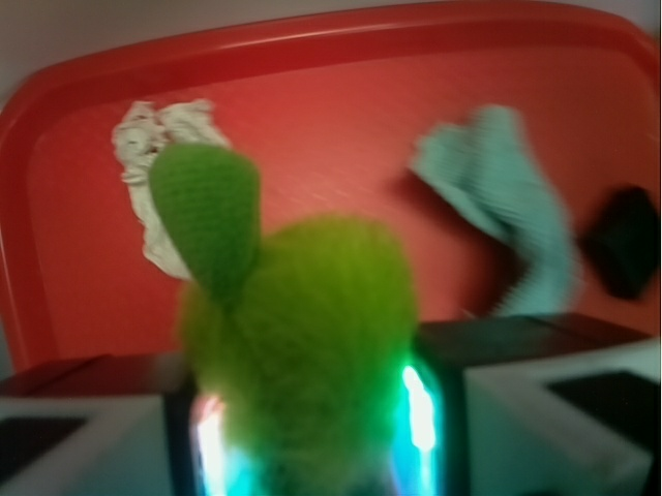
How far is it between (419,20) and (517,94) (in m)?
0.060

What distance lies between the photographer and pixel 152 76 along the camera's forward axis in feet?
0.490

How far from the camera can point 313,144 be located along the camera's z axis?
159 millimetres

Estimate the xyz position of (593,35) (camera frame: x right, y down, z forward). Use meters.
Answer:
(0.146, -0.114, 0.157)

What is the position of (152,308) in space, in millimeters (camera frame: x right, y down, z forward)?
(-78, 27, 162)

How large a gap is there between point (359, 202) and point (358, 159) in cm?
2.0

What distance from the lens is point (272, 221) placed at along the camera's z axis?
0.529 feet

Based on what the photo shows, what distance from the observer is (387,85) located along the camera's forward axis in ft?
0.519

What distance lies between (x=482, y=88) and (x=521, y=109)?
2.3 centimetres

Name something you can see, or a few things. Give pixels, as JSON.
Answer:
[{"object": "green animal", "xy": [300, 340]}]

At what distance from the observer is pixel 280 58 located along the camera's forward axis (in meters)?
0.151

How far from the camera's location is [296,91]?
0.514 feet

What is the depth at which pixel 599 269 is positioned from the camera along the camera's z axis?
167 mm

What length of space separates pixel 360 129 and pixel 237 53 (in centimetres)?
6.5

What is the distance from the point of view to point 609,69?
16.1 centimetres
